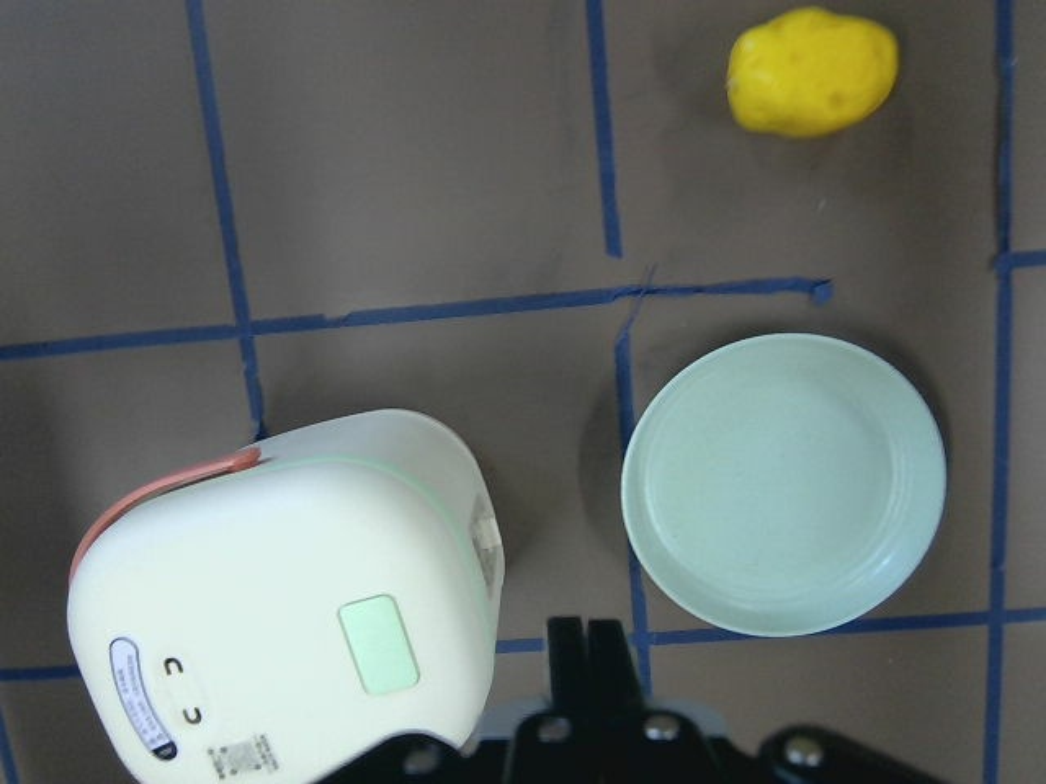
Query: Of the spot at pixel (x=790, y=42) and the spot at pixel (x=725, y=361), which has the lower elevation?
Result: The spot at pixel (x=725, y=361) is lower.
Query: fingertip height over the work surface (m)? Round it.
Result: The tips are 0.34 metres up.
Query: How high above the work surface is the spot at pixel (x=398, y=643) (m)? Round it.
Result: Its height is 0.18 metres.
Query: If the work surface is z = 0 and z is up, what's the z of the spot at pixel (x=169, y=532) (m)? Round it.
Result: Its height is 0.18 metres.
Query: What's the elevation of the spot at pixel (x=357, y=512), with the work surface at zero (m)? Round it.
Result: Its height is 0.18 metres.
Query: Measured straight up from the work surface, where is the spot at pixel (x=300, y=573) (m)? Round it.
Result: It's 0.18 metres up.
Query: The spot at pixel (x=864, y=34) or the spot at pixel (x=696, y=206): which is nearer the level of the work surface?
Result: The spot at pixel (x=696, y=206) is lower.
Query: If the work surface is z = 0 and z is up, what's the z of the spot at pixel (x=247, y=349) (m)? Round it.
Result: Its height is 0.00 metres.
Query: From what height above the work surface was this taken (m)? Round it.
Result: It's 0.48 metres up.
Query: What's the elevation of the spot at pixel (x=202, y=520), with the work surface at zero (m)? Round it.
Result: It's 0.18 metres up.
